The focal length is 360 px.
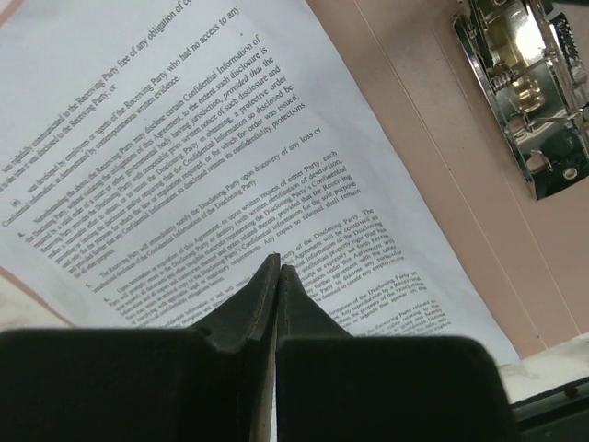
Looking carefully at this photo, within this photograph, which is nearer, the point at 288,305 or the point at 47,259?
the point at 288,305

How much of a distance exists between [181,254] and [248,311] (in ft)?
0.374

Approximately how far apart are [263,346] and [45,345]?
0.160 ft

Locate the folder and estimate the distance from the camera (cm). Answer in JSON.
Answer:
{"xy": [442, 166], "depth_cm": 16.9}

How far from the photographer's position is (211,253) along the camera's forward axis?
7.64 inches

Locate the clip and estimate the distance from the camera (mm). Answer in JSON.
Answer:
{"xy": [525, 92], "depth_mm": 150}

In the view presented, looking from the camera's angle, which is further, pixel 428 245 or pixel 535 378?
pixel 535 378

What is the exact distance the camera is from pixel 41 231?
18.9cm

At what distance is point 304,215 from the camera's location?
0.602ft

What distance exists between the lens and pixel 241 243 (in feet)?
0.625

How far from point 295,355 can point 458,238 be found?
0.177m

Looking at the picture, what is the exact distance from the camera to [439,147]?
6.51 inches

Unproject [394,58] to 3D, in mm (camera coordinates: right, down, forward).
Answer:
(40, -69, 148)

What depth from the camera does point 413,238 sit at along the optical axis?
185 millimetres

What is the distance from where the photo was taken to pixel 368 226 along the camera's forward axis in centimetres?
18.4

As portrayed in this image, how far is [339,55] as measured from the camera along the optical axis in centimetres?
14.7

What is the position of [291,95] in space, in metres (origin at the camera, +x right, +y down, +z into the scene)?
(-0.002, -0.056, 0.155)

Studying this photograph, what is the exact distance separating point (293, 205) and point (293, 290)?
0.078 m
